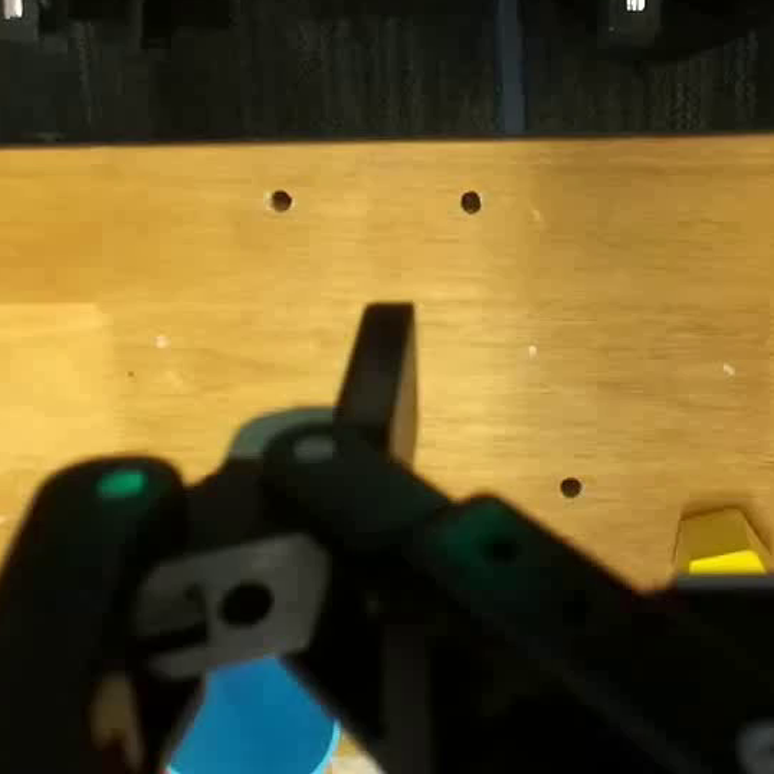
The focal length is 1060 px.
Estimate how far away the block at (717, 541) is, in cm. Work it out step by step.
Actual span ≈ 3.5 cm
Edge pixels: (676, 541), (761, 541)
Span in the image = 761 - 676 = 85 px
Depth = focal length × actual span / span in the image = 1060 × 3.5 / 85 = 43.6 cm
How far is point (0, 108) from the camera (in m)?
1.276
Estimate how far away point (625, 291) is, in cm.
44.1
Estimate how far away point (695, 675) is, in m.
0.074
